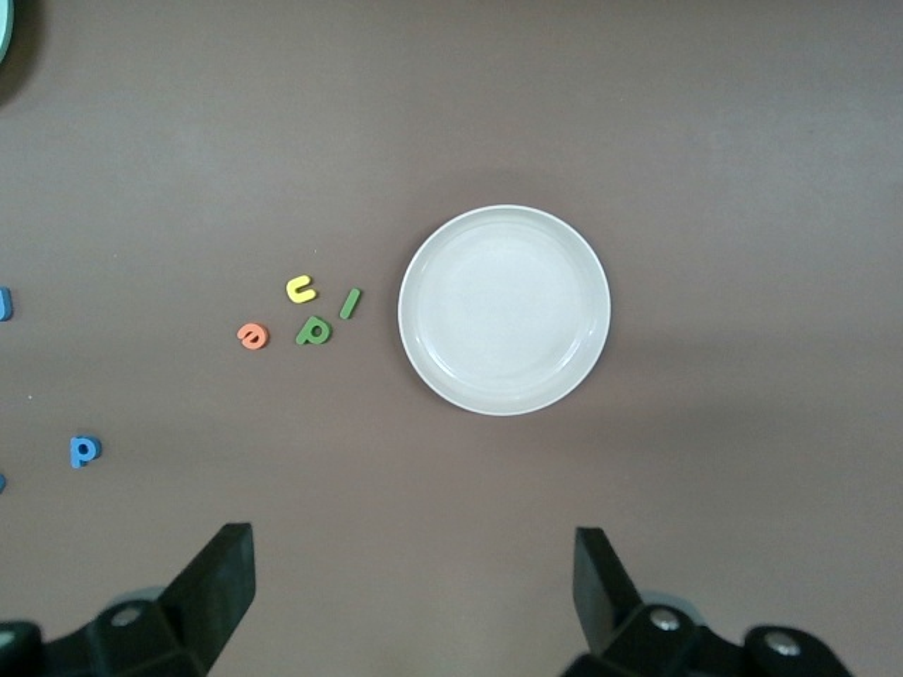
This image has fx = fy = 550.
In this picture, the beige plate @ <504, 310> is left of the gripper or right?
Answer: right
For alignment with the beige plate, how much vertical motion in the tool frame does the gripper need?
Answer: up 46 millimeters
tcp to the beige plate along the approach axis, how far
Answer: ~374 millimeters
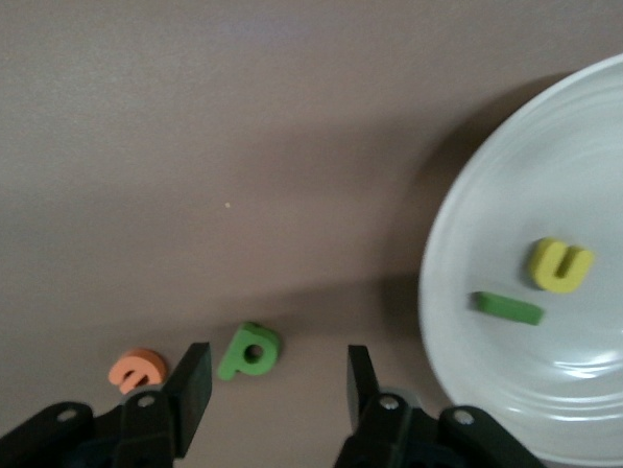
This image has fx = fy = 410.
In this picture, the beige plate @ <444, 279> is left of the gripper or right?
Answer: right
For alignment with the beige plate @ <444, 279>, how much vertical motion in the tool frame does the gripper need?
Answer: up 28 millimeters
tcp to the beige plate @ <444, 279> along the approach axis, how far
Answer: ~29 millimeters
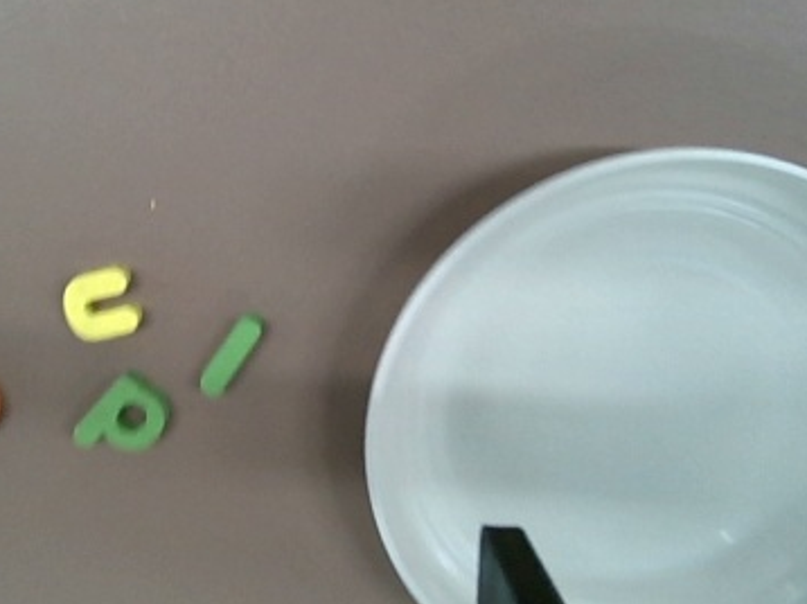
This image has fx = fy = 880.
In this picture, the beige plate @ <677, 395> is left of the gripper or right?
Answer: right
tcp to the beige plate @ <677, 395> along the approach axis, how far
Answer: ~138 millimeters
